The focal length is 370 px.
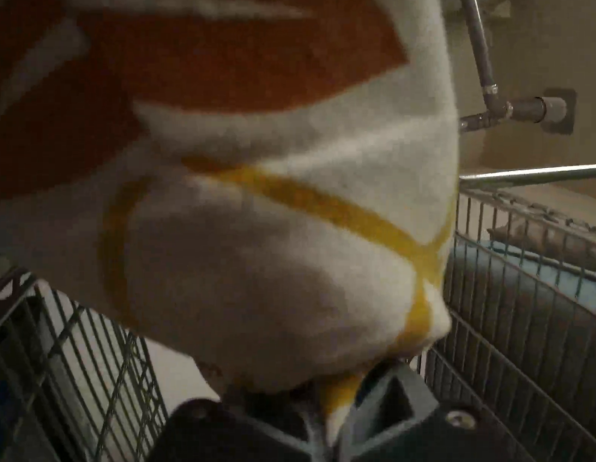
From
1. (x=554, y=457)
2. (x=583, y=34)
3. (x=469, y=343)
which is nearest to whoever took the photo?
(x=554, y=457)

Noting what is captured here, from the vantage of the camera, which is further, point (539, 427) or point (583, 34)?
point (583, 34)

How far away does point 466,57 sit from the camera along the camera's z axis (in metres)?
2.563

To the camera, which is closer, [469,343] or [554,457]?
[554,457]

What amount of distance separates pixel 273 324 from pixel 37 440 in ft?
0.723

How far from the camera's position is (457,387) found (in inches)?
16.46

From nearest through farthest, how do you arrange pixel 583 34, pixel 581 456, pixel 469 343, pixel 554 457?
1. pixel 581 456
2. pixel 554 457
3. pixel 469 343
4. pixel 583 34

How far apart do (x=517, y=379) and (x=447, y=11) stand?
281.5 centimetres

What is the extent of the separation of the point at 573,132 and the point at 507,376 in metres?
2.412

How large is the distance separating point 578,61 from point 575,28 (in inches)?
8.17

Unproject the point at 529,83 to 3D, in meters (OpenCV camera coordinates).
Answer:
(1.607, -1.046, 2.322)

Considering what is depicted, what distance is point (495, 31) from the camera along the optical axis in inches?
99.22

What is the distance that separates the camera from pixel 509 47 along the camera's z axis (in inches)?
95.49

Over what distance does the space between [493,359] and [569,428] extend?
0.341 feet

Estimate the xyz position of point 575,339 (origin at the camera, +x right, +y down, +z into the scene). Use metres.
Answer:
(0.208, 0.081, 0.240)

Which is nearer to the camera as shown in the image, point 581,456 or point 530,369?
point 581,456

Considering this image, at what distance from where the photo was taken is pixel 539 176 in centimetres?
43.9

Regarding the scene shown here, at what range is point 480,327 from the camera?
1.178 ft

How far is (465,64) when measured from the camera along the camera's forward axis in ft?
8.476

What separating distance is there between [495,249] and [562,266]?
0.267 ft

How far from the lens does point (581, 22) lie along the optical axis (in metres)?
1.810

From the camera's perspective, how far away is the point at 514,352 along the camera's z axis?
31.2cm

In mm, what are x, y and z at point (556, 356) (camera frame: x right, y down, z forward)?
(208, 102, 261)
